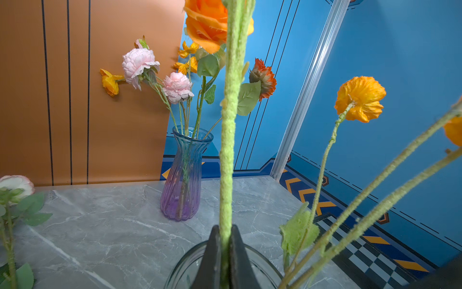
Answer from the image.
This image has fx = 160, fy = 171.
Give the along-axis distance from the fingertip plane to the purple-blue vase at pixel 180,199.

245 mm

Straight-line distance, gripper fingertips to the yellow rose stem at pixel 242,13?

107 mm

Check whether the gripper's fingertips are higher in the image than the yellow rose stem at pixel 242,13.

no

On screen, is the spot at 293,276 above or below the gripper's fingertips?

below

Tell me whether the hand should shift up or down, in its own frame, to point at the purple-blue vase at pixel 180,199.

down

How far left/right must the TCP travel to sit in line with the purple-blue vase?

109 mm left

